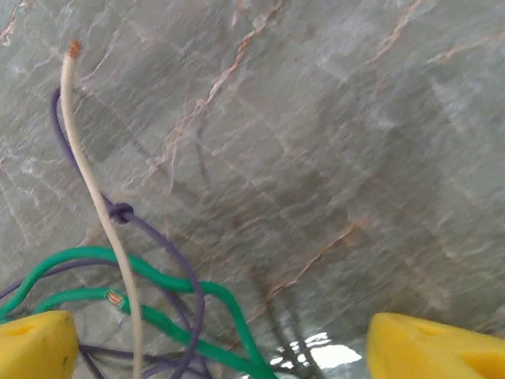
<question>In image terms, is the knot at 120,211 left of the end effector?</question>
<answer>yep</answer>
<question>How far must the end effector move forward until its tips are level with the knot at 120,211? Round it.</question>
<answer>~0.03 metres</answer>
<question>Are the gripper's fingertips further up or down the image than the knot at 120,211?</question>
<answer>down</answer>
